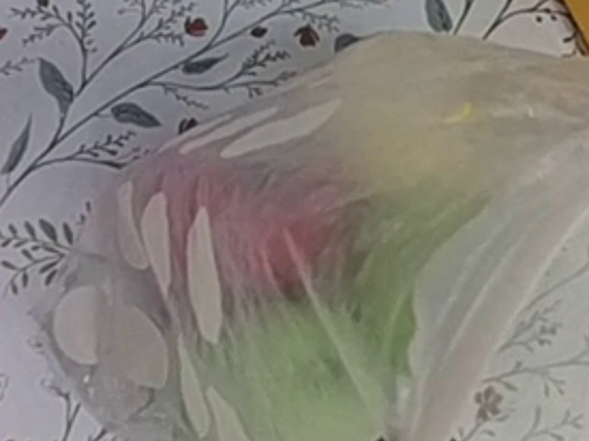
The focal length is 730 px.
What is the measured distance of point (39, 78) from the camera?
31.9 cm

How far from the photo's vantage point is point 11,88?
31.5 centimetres

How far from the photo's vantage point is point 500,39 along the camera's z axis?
0.381m

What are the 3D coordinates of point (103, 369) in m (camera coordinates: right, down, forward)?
(-0.078, 0.062, 0.291)

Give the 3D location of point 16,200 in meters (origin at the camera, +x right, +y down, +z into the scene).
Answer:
(-0.122, -0.006, 0.305)

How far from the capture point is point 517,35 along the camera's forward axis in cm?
38.5

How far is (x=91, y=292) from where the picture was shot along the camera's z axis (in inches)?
11.69

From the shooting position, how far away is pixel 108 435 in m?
0.292

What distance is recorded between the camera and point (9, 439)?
283 mm

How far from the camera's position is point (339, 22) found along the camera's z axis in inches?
14.20

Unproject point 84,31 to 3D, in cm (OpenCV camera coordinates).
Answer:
(-10.1, -8.6, 32.9)

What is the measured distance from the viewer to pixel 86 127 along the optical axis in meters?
0.320
